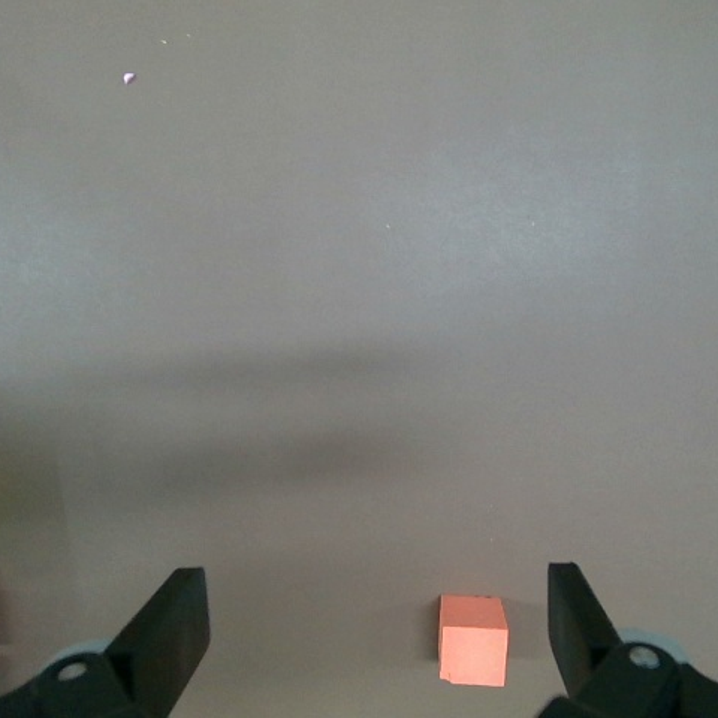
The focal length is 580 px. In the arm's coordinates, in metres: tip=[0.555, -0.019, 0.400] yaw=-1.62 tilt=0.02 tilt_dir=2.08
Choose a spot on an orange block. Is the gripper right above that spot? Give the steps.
Orange block: at (471, 631)
Where the gripper would land: (408, 371)
Offset right in the image ≈ 0.058 m
Offset up in the image ≈ -0.241 m
Image right, in the arm's axes = (cos(yaw), sin(yaw)) = (cos(-1.62), sin(-1.62)) = (-0.049, -0.999)
Image up, in the arm's axes = (-sin(yaw), cos(yaw)) = (0.999, -0.049)
Move = offset right × image right + offset up × image up = 0.058 × (-0.049, -0.999) + (-0.241) × (0.999, -0.049) = (-0.244, -0.046) m
New position = tip + move = (0.555, -0.019) + (-0.244, -0.046) = (0.311, -0.065) m
Distance to move = √((-0.244)² + (-0.046)²) = 0.248 m
Lined up (within 0.02 m)? 0.248 ≥ 0.02, so no
